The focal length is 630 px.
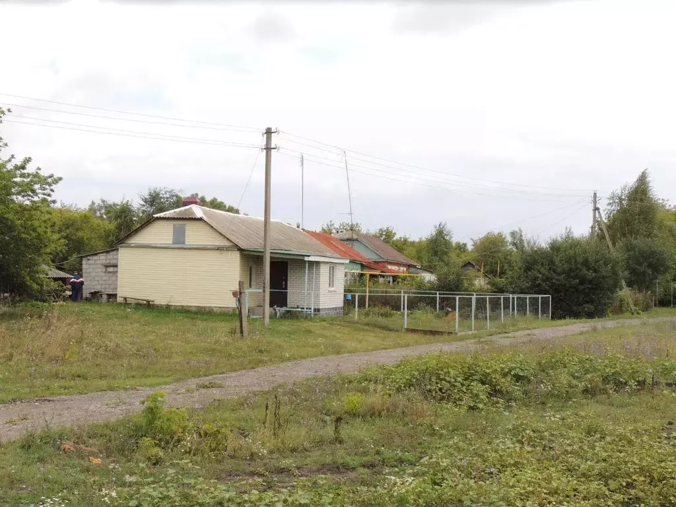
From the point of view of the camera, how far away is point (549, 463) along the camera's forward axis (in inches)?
249

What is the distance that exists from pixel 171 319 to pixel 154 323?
1225mm

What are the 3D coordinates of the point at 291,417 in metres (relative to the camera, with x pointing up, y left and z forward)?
(-2.25, 0.64, 8.62)

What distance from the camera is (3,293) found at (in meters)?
22.6

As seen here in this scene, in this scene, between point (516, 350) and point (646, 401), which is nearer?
point (646, 401)

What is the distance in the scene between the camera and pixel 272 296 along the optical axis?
29.8 m

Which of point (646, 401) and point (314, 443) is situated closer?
point (314, 443)

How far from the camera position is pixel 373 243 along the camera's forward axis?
5353 cm

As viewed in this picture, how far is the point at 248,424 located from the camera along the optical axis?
8.26 m

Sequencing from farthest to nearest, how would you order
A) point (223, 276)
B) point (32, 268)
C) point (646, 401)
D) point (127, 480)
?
point (223, 276) > point (32, 268) > point (646, 401) > point (127, 480)

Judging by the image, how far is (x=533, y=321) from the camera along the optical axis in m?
28.7

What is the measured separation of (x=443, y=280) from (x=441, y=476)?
2728 centimetres

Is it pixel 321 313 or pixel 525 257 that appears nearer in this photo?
pixel 321 313

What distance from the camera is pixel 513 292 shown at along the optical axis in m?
35.2

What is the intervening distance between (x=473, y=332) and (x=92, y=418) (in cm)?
1720

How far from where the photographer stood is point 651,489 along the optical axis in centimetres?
550

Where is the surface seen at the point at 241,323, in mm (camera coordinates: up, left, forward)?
(-1953, 2712, 17656)

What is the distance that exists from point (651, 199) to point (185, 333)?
50837 mm

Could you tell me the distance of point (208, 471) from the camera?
6281mm

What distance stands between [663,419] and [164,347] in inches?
439

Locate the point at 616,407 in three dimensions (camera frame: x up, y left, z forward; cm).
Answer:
(-243, -439, 991)

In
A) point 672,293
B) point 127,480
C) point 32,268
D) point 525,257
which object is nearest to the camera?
point 127,480

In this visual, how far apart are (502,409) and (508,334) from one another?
1507 cm
